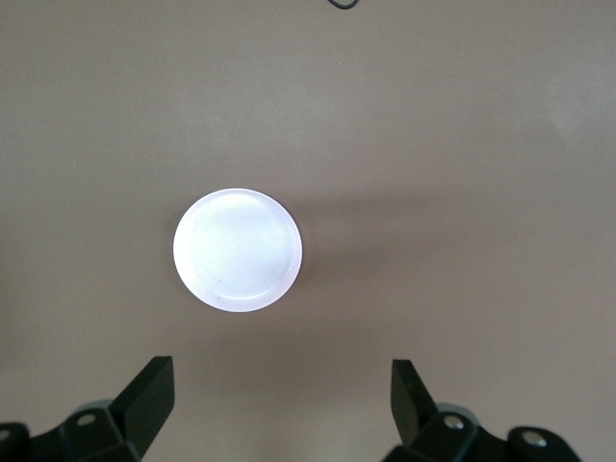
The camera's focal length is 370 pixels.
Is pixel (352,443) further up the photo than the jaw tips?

No.

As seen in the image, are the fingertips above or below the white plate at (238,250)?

Below.

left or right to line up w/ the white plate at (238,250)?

Left.

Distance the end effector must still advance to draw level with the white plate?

About 15.7 in.

